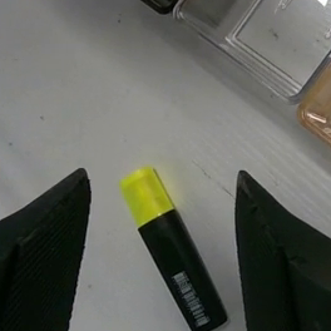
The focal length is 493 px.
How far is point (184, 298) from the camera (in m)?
0.297
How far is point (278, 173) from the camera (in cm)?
28.9
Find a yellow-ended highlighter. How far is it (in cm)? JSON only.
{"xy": [172, 251], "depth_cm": 30.1}
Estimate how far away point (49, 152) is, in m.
0.359
